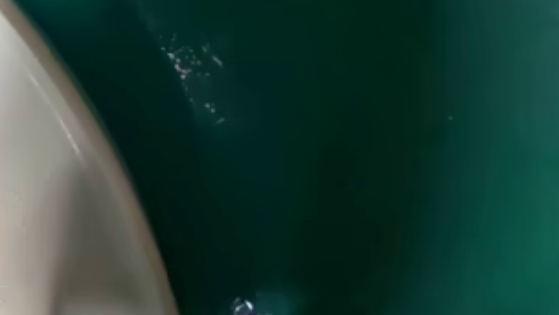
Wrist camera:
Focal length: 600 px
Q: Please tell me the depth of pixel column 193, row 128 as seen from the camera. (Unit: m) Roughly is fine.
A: Around 0.09 meters.
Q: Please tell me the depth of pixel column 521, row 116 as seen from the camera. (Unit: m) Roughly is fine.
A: Around 0.08 meters.
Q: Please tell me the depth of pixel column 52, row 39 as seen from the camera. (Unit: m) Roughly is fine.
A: Around 0.08 meters.
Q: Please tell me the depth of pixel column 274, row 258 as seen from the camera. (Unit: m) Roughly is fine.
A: Around 0.09 meters.
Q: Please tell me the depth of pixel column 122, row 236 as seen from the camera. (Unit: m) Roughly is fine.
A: Around 0.09 meters.
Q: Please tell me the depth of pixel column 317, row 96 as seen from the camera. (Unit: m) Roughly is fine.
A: Around 0.08 meters.
